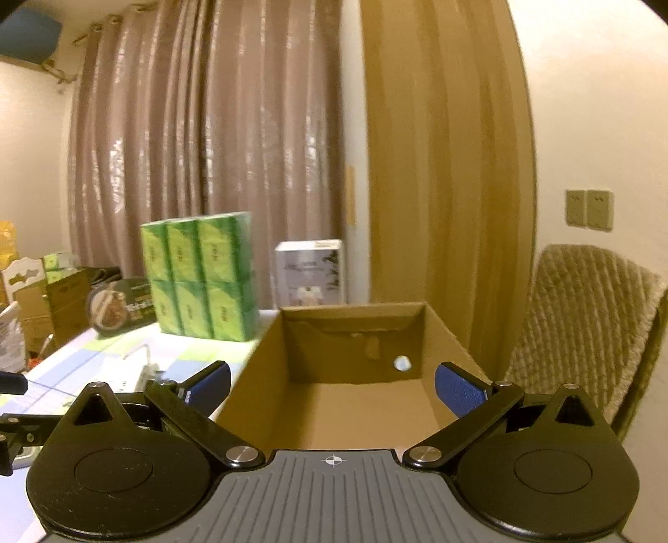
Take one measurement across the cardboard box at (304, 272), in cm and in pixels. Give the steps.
True size ~ 14.1 cm
Endpoints: (276, 274), (344, 271)
Apparent size = sqrt((344 - 276)**2 + (274 - 271)**2) = 68 px
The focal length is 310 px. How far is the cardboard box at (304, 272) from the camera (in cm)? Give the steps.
Distance from the camera = focal length * true size / apparent size = 310 * 14.1 / 68 = 64.3 cm
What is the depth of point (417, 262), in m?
0.782
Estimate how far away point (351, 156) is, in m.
1.147
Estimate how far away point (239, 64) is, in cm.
132.5
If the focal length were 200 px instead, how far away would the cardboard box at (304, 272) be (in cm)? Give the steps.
Distance from the camera = focal length * true size / apparent size = 200 * 14.1 / 68 = 41.5 cm
